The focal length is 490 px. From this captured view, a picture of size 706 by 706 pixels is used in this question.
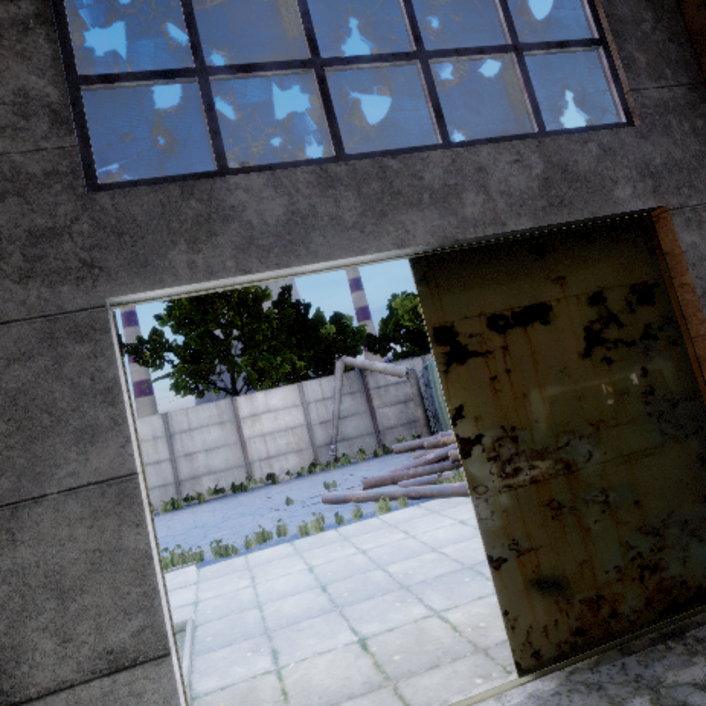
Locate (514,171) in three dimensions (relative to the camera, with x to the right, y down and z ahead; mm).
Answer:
(1556, -1785, 4962)

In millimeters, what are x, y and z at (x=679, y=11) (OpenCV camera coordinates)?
(3662, -3886, 5920)

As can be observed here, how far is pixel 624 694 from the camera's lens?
4.09m

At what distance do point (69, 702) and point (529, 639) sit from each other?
375cm

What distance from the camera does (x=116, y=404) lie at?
11.8 ft

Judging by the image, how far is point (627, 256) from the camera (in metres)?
5.47

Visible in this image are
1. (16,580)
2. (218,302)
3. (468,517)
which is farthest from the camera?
(218,302)

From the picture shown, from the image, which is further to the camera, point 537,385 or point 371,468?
point 371,468

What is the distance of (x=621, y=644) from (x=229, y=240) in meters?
5.01

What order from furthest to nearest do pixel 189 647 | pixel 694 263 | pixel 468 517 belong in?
pixel 468 517 > pixel 189 647 > pixel 694 263

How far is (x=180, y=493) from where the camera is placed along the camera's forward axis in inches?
747

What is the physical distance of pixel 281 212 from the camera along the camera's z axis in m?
4.21

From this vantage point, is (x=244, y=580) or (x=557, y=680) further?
(x=244, y=580)

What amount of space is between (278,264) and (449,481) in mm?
9250

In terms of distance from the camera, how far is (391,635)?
5827 millimetres

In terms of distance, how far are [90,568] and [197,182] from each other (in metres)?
3.15

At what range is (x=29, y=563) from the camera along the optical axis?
3284 millimetres

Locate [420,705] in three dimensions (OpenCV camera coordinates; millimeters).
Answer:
(574, 3149, 4503)

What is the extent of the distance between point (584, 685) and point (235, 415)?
57.1 feet

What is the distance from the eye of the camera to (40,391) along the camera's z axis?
3.45 metres

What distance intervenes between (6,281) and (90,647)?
2.77 meters

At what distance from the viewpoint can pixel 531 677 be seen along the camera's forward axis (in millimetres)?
4443

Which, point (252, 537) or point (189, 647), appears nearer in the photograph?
point (189, 647)
